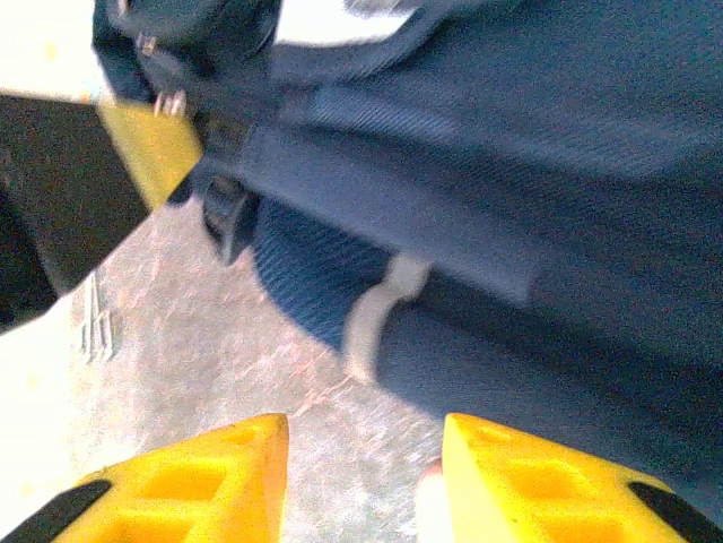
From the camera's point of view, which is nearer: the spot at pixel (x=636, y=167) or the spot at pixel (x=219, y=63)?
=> the spot at pixel (x=636, y=167)
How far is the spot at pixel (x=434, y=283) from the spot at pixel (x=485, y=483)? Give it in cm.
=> approximately 6.7 cm
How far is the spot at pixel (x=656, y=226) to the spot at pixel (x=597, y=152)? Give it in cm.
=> approximately 2.2 cm
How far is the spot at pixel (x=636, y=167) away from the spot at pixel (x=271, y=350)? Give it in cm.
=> approximately 20.3 cm
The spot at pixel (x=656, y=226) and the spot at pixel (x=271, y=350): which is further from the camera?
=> the spot at pixel (x=271, y=350)
